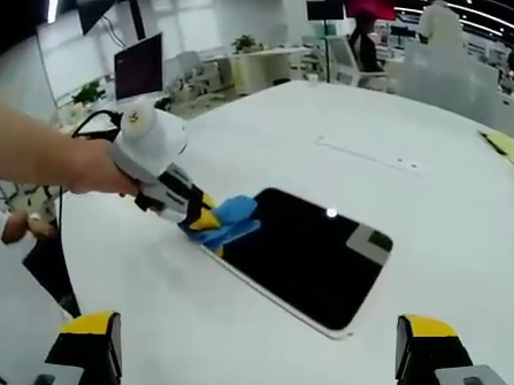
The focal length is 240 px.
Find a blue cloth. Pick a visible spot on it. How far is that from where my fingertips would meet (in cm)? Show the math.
Where the fingertips would meet: at (267, 307), depth ≈ 12.8 cm
Blue cloth: at (235, 214), depth ≈ 34.0 cm
Ahead = object depth − fingertip depth = 34.0 − 12.8 = 21.2 cm
Right of the fingertips ≈ -2.9 cm
Down from the fingertips ≈ -4.7 cm
Straight-line distance = √(ahead² + right² + down²) = √(21.2² + (-2.9)² + (-4.7)²) = 21.9 cm
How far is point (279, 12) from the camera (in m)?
4.264
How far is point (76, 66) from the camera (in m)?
2.582
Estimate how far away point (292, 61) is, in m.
4.040
